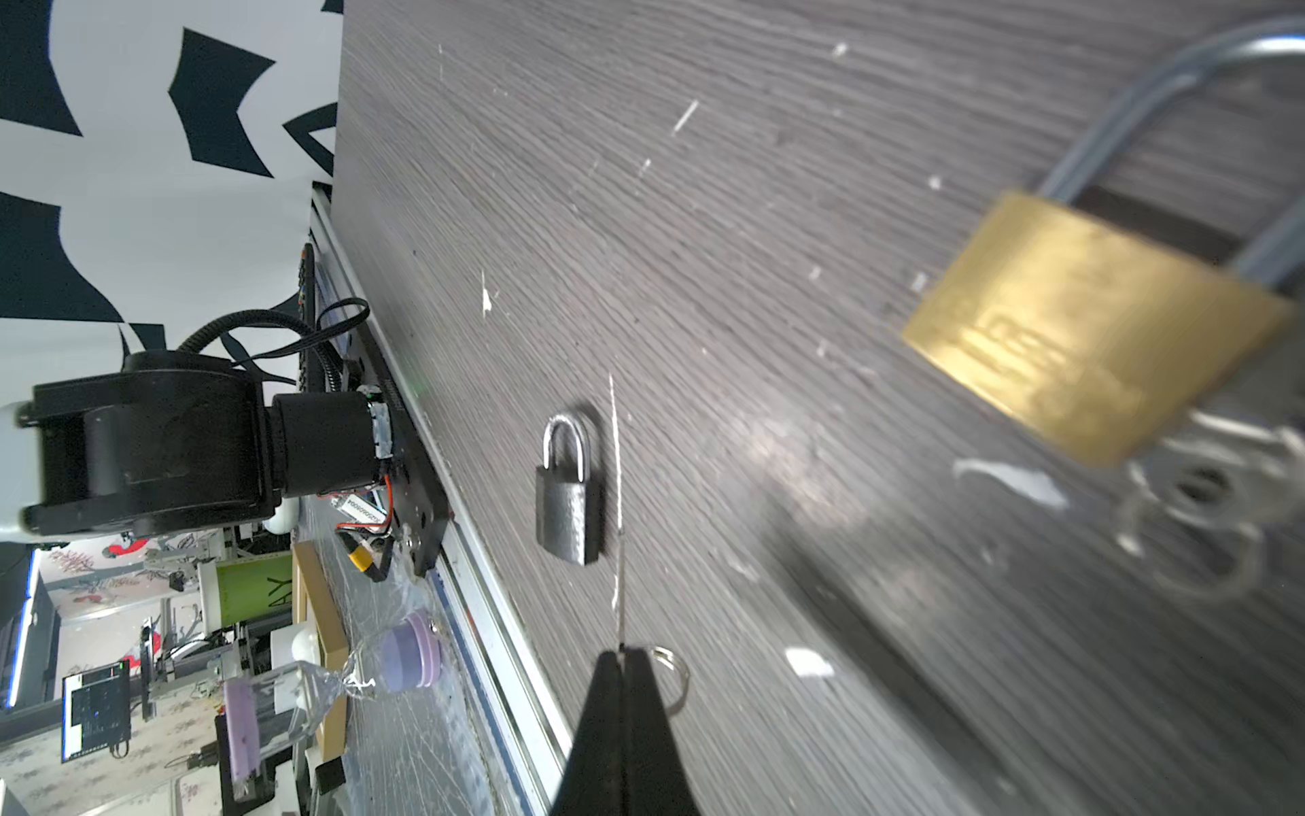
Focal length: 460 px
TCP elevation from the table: 4 centimetres
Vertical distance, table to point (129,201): 14 centimetres
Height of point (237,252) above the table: 6 centimetres
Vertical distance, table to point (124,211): 14 centimetres
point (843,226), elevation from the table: 0 centimetres
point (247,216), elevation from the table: 5 centimetres
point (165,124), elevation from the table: 11 centimetres
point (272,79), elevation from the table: 3 centimetres
